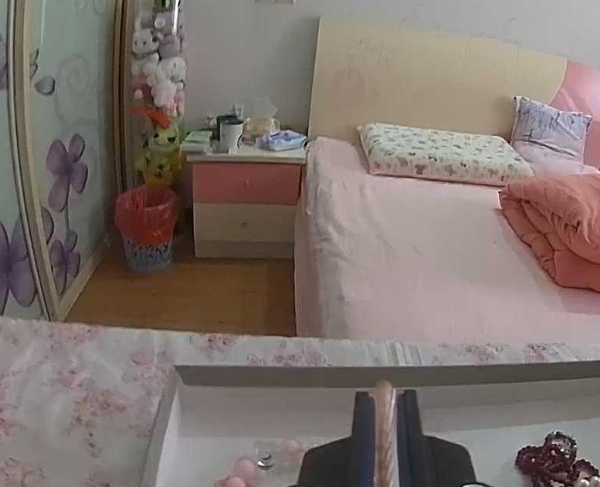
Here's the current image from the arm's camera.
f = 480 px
the point at column 318, row 15 depth estimate - 1.95 m
distance from the point at column 340, row 179 to the point at column 318, row 15 - 0.85 m
distance camera to the point at column 280, row 283 - 1.86 m
distance from the point at column 350, row 177 to the point at column 280, row 283 - 0.50 m
